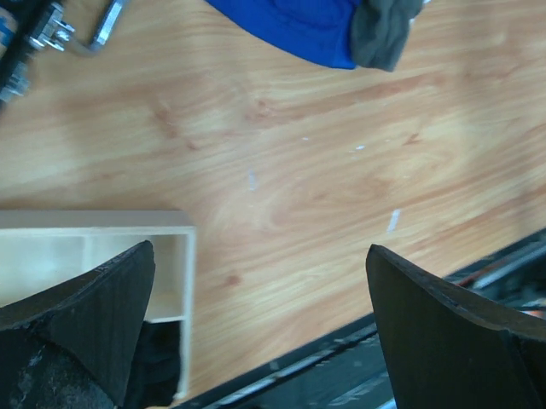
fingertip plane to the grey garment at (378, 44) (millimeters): 249
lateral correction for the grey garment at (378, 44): right
